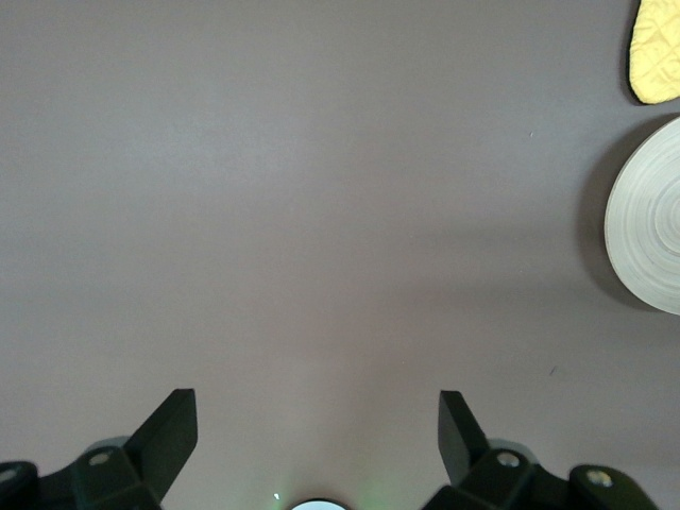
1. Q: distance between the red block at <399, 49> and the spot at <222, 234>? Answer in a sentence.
I don't see a red block.
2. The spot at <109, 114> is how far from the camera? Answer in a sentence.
It's about 60.5 cm away.
